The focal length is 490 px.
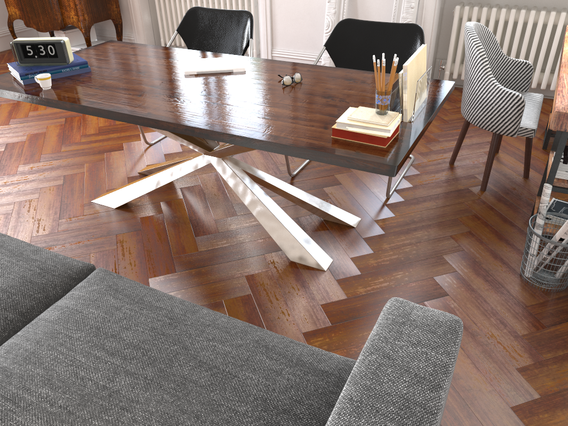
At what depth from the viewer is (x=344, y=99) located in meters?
2.22

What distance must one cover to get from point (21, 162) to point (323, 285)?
2439 millimetres

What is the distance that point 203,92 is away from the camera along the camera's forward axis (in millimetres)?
2330

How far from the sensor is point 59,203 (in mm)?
2971

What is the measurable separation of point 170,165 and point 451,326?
2189mm

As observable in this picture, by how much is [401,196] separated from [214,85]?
1292 mm

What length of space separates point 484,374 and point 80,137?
10.8ft

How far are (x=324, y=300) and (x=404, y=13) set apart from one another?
3.02m

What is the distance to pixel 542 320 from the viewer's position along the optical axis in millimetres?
2083

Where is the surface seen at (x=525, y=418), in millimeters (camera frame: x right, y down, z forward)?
(832, 672, 1697)

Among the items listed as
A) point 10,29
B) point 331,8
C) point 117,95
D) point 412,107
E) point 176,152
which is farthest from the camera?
point 10,29

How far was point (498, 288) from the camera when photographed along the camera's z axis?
2.26 meters

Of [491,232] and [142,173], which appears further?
[142,173]

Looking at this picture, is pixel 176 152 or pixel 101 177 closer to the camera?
pixel 101 177

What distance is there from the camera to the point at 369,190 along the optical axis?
3032 millimetres

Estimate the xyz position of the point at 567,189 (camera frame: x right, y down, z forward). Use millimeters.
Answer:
(1285, -156, 2232)

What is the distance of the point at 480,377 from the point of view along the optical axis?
6.05 feet

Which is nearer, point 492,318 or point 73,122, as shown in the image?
point 492,318

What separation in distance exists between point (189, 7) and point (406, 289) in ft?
14.4

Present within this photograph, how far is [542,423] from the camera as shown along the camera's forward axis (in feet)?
5.51

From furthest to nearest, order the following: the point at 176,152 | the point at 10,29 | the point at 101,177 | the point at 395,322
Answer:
the point at 10,29 > the point at 176,152 > the point at 101,177 > the point at 395,322

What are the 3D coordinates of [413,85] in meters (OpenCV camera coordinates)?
(0.52, -0.56, 1.98)

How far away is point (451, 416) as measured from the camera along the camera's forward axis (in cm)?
171
